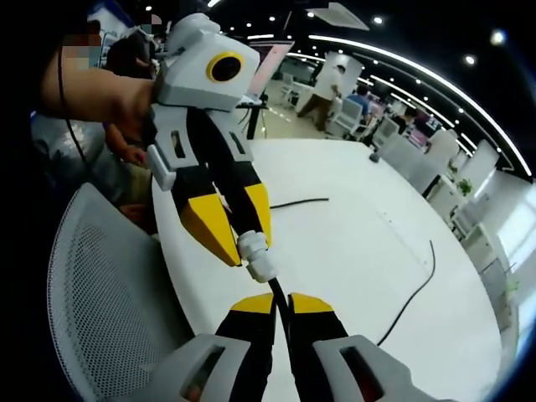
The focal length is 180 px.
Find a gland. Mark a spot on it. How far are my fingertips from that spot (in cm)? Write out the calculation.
Where the fingertips would meet: pixel (280, 288), depth ≈ 12.5 cm
Gland: pixel (255, 255), depth ≈ 10.4 cm
Forward = object depth - fingertip depth = 10.4 - 12.5 = -2.1 cm
Right of the fingertips ≈ -1.6 cm
Down from the fingertips ≈ -3.3 cm
Total distance = √(forward² + right² + down²) = √((-2.1)² + (-1.6)² + (-3.3)²) = 4.2 cm
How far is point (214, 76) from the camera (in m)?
0.098
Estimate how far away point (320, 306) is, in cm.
8.3
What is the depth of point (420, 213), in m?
0.628
